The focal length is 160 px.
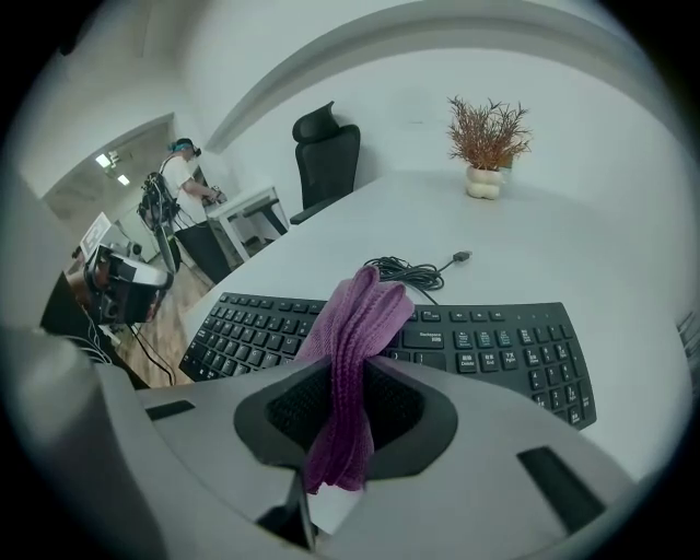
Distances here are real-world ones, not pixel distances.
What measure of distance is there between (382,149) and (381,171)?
0.12m

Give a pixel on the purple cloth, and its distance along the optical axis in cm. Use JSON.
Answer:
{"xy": [356, 329], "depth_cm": 9.9}

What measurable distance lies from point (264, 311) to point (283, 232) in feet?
3.42

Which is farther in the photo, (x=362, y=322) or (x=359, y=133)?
(x=359, y=133)

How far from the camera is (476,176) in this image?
0.34m

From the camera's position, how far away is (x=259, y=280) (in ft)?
0.85

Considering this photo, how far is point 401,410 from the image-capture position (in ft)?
0.21

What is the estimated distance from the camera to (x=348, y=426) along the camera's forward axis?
86mm

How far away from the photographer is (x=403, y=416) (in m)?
0.06

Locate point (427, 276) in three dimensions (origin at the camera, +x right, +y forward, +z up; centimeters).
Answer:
(8.9, 18.0, 0.1)

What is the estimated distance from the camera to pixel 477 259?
20.0cm

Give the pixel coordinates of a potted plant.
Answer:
[487,148]

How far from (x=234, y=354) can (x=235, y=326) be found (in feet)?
0.12

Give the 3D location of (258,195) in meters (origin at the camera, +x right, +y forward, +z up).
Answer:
(-0.796, 1.271, 0.720)

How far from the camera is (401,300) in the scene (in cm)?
11.2

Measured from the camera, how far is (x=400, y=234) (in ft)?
0.93

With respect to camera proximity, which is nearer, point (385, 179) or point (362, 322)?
point (362, 322)

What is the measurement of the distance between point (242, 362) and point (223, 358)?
0.097 feet

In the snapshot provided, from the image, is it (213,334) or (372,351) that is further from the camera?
(213,334)
